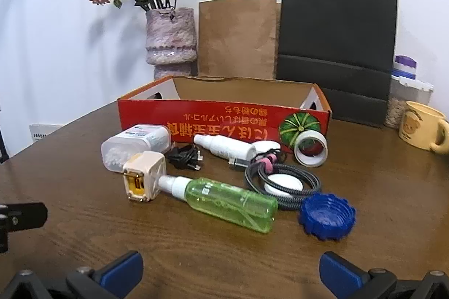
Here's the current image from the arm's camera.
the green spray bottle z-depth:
0.24 m.
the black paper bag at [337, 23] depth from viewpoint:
0.46 m.
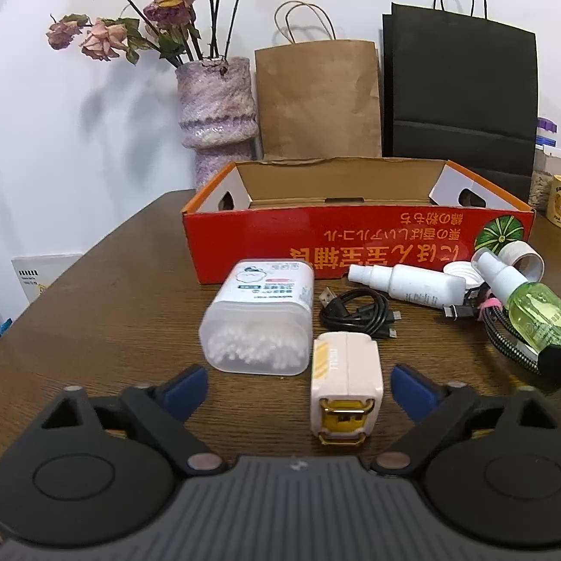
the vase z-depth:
0.44 m.
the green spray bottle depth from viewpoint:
0.14 m.
